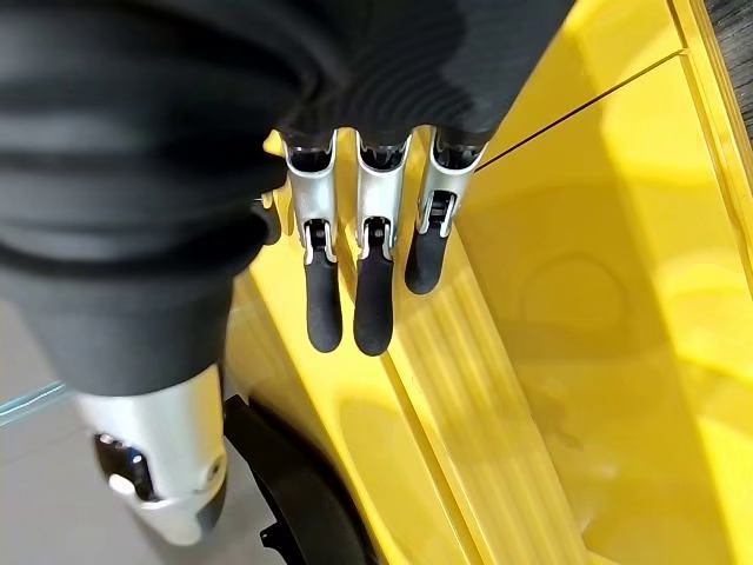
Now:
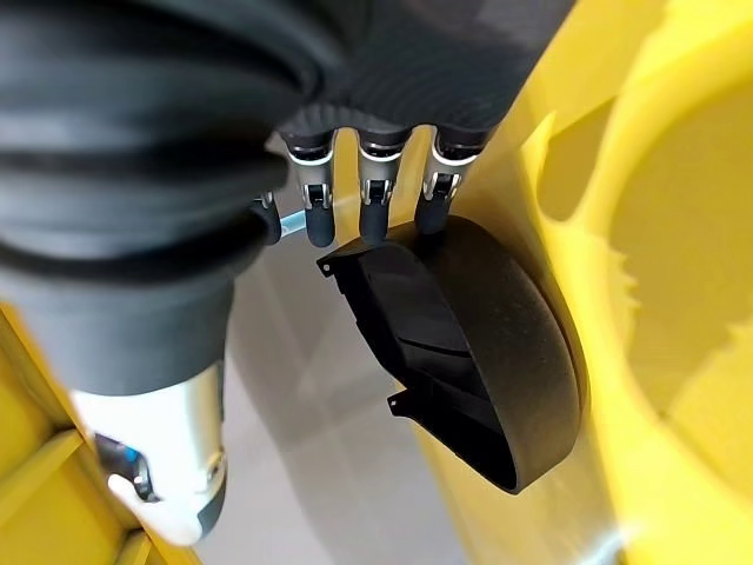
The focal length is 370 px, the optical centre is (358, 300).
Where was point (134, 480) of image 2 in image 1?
on the gripper
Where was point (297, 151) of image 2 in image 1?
on the gripper
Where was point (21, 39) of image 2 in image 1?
on the gripper
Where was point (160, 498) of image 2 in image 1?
on the gripper
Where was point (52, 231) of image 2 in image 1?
on the gripper
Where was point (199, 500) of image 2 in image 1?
on the gripper
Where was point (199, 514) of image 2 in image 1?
on the gripper
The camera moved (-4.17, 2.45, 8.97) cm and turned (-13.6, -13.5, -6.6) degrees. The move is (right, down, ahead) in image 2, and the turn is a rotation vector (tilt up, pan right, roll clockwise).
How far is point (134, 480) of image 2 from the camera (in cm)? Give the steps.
Same point in image 1: it moves with the camera, so can't triangulate
Depth by eye ≈ 8.1 cm
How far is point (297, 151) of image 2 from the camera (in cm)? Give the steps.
Same point in image 1: it moves with the camera, so can't triangulate
Depth by eye ≈ 13.4 cm
